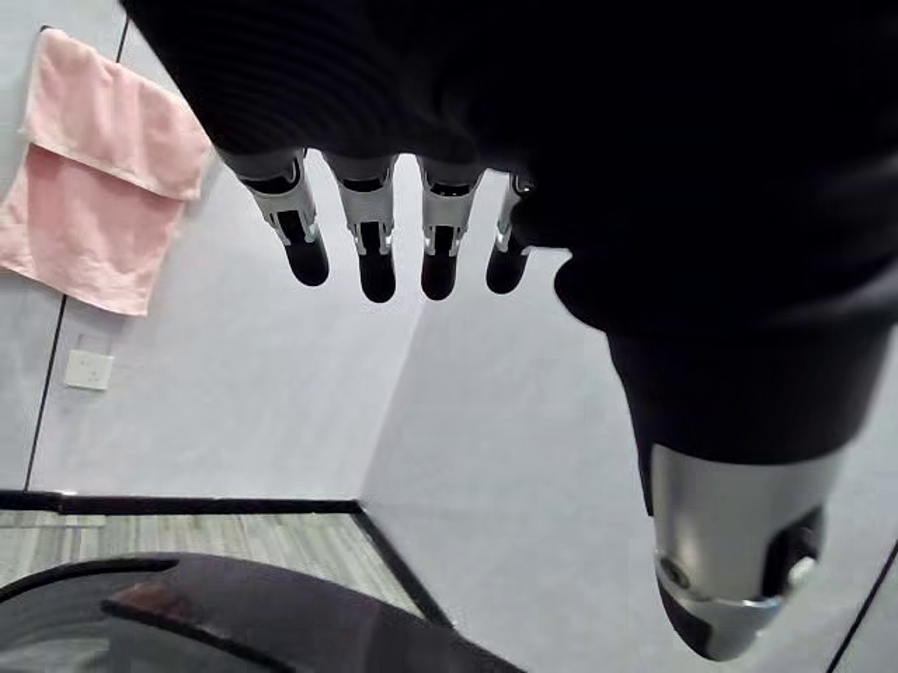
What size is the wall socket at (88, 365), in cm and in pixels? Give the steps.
Actual size ≈ 8.4 cm
Edges: (85, 389), (91, 352)
Size in pixels = √((91 − 85)² + (389 − 352)²) = 37 px
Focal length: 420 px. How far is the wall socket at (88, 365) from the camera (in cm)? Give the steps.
Distance = focal length × actual size ÷ size in pixels = 420 × 8.4 ÷ 37 = 95.4 cm
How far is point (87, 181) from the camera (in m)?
0.825
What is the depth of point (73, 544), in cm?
94.7
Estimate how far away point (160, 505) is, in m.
1.085
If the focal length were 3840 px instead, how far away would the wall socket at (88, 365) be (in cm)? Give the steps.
Distance = focal length × actual size ÷ size in pixels = 3840 × 8.4 ÷ 37 = 871.8 cm
